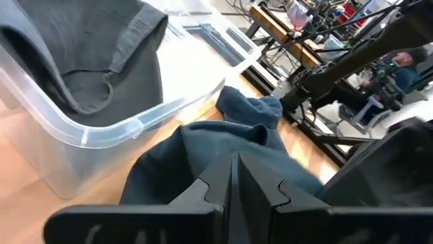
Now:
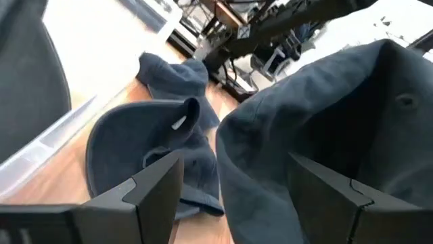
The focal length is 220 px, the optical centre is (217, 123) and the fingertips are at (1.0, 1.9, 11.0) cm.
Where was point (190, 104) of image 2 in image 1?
[258, 131]
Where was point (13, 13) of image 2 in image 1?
[142, 47]
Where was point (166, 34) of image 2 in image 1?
[242, 67]
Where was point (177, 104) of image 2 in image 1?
[246, 128]
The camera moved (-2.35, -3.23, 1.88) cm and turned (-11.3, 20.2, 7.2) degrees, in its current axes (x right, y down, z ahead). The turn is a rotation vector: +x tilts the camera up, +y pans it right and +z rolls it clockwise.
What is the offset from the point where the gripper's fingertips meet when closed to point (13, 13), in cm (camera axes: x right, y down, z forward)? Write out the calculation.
In image 1: (142, 47)
Lens distortion: small
Corrected for the turn = (142, 47) rotated by (11.3, -20.2, -7.2) degrees = (6, -13)
Parallax in y = -13 − 13 = -26 px
Pixels from centre = -13 − 123 = -136 px
Depth = (focal length × move down − pixels from centre × move ahead) / parallax = (220 × (-3.23) − (-136) × 1.88) / (-26) = (-710.6 − (-255.68)) / (-26) = -454.92 / (-26) = 17.5 cm
Right of the camera ≈ -16.5 cm
Down from the camera ≈ -8.8 cm
From the fingertips = (right, down, depth) − fingertips = (-16.5, -8.8, 17.5) − (1.0, 1.9, 11.0) = (-17.5, -10.7, 6.5) cm
Would closing now pinch that exact spot? no
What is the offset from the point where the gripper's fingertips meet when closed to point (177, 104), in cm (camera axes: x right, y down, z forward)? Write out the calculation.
In image 1: (246, 128)
Lens distortion: small
Corrected for the turn = (246, 128) rotated by (11.3, -20.2, -7.2) degrees = (165, 85)
Parallax in y = 85 − 104 = -19 px
Pixels from centre = 85 − 123 = -38 px
Depth = (focal length × move down − pixels from centre × move ahead) / parallax = (220 × (-3.23) − (-38) × 1.88) / (-19) = (-710.6 − (-71.44)) / (-19) = -639.16 / (-19) = 33.6 cm
Right of the camera = (x − centre x) × depth / focal length = (177 − 217) × 33.6 / 220 = -6.1 cm
Down from the camera = (y − centre y) × depth / focal length = (104 − 123) × 33.6 / 220 = -2.9 cm
From the fingertips = (right, down, depth) − fingertips = (-6.1, -2.9, 33.6) − (1.0, 1.9, 11.0) = (-7.1, -4.8, 22.6) cm
Would closing now pinch that exact spot? no
